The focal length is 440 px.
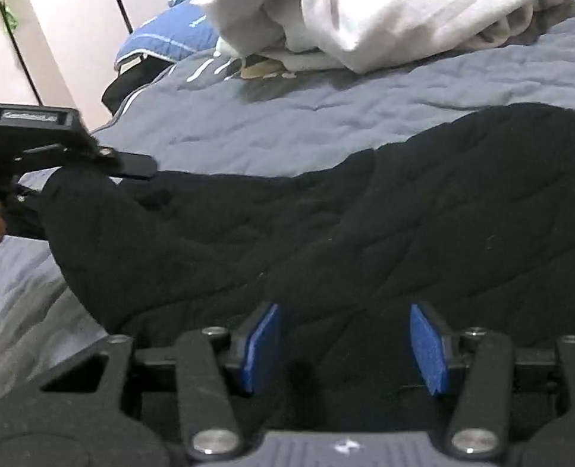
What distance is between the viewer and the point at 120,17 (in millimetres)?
1666

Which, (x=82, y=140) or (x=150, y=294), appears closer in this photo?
(x=150, y=294)

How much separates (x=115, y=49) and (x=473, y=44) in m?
1.68

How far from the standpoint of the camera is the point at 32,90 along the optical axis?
1.75 m

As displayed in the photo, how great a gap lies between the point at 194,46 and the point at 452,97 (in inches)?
25.92

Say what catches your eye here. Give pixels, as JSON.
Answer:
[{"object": "black jacket", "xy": [410, 224]}]

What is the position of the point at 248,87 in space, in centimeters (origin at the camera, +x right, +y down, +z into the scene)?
(-5.2, -17.9, 53.4)

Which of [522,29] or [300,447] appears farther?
[522,29]

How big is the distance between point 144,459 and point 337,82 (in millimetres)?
448

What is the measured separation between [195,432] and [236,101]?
0.48 metres

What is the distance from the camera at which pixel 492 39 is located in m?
0.43

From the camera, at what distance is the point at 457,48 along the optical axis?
0.43 metres

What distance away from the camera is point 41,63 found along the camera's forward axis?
62.47 inches

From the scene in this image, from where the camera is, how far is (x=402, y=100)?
1.222 feet

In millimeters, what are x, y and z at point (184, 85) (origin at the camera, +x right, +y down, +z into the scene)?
(-155, -212, 614)

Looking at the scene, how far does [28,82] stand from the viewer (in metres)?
1.73

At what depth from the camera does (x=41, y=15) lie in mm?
1419

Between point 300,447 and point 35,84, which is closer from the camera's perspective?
point 300,447
